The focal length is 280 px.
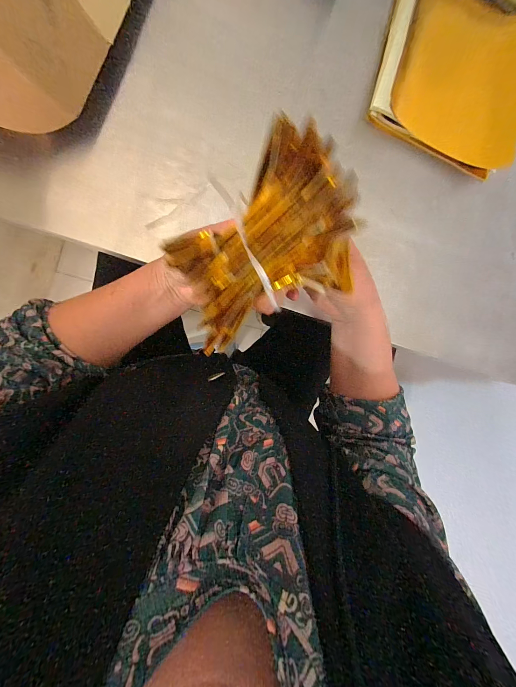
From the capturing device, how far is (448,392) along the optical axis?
0.817m

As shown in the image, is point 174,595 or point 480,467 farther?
point 480,467

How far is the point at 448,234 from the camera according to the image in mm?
400

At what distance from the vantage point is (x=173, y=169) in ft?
1.058

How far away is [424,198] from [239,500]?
1.475 ft

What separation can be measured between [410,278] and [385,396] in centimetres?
19.2

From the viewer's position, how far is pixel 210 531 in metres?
0.182

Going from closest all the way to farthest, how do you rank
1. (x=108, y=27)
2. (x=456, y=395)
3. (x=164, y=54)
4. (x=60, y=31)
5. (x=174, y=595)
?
(x=174, y=595), (x=60, y=31), (x=108, y=27), (x=164, y=54), (x=456, y=395)

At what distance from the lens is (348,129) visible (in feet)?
1.228

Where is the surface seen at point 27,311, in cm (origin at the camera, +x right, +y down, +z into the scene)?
(-22.1, -3.5, 27.3)

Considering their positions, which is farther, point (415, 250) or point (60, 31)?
point (415, 250)

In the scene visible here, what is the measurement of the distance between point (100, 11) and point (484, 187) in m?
0.541

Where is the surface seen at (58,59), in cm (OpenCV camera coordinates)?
(-19.0, -27.3, 24.4)

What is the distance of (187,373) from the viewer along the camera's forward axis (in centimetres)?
37.4

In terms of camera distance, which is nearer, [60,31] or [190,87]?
[60,31]

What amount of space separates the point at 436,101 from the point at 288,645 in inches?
23.54

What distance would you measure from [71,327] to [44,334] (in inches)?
0.87

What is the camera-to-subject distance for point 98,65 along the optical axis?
271 millimetres

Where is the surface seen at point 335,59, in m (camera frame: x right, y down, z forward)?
(0.112, -0.411, 0.353)

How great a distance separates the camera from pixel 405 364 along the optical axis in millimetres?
938

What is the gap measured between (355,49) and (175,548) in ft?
1.972

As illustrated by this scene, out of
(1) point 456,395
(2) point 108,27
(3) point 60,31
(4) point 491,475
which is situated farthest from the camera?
(1) point 456,395

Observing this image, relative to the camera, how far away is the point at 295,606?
17.1 cm
